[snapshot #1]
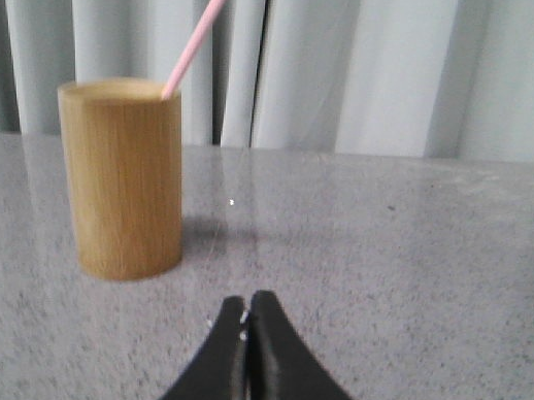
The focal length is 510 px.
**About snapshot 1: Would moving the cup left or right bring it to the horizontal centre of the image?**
Right.

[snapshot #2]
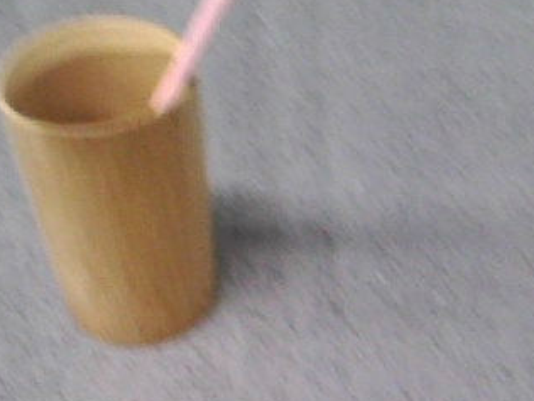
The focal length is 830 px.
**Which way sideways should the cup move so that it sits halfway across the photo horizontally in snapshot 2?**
Right.

